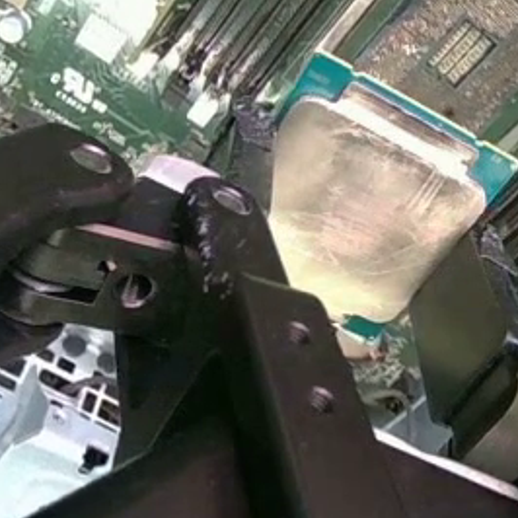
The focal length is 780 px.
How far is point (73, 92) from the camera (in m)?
0.26
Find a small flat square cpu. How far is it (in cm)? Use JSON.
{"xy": [374, 193], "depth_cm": 14.4}
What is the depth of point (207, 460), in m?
0.07
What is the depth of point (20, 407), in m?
0.26
